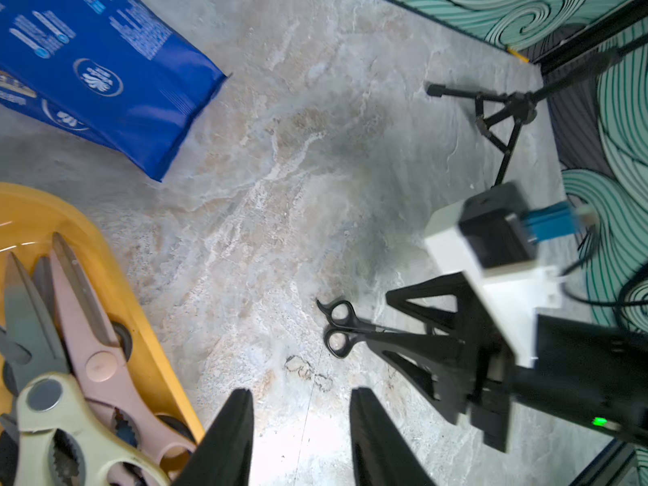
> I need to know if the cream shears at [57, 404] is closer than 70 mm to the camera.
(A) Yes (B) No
B
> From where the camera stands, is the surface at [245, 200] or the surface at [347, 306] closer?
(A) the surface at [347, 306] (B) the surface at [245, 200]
B
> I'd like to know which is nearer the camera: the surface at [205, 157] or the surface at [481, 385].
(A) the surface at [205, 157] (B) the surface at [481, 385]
B
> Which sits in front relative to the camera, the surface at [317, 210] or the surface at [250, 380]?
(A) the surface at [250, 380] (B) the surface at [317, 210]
A
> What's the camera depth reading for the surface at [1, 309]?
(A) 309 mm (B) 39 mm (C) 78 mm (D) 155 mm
D
